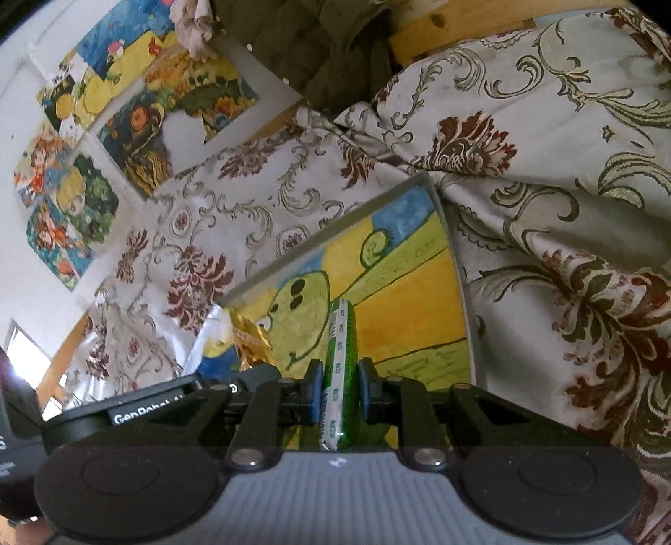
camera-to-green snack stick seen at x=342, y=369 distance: 12 centimeters
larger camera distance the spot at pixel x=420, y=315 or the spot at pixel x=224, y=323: the spot at pixel x=224, y=323
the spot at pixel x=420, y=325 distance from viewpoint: 20 centimeters
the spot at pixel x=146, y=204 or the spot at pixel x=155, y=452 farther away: the spot at pixel x=146, y=204
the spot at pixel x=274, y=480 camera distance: 5 centimeters
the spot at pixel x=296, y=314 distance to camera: 33 centimeters
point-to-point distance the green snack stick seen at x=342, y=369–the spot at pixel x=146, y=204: 79 centimeters
